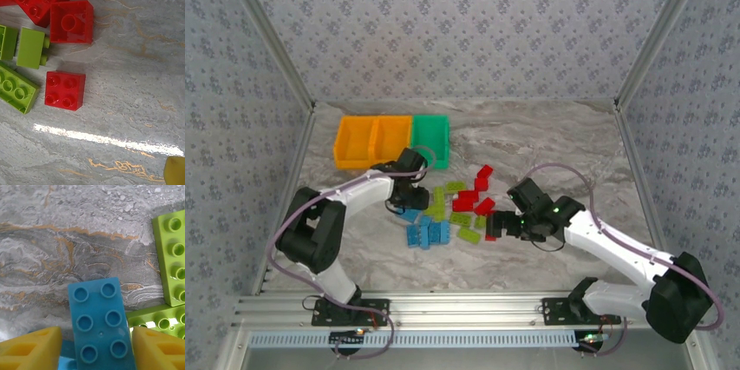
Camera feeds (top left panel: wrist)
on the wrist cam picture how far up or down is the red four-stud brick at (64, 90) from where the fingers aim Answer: up: 0.5 centimeters
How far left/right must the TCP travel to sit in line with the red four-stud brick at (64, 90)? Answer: left: 0.6 centimeters
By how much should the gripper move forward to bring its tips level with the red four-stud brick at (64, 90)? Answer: roughly 8.4 centimeters
